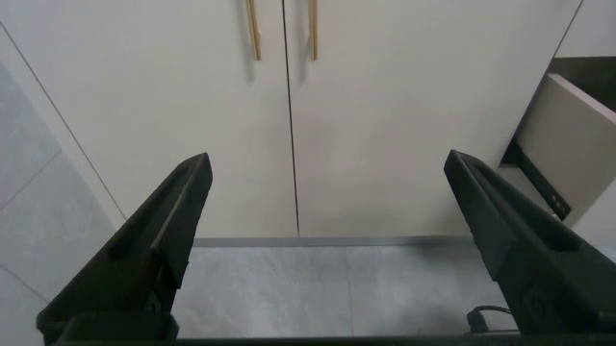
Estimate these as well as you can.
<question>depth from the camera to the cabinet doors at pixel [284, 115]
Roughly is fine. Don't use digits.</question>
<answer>Twenty-two inches.</answer>
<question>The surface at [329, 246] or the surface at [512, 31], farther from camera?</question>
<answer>The surface at [329, 246].</answer>
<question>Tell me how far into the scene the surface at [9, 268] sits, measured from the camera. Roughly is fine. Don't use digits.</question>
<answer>Twenty inches.</answer>
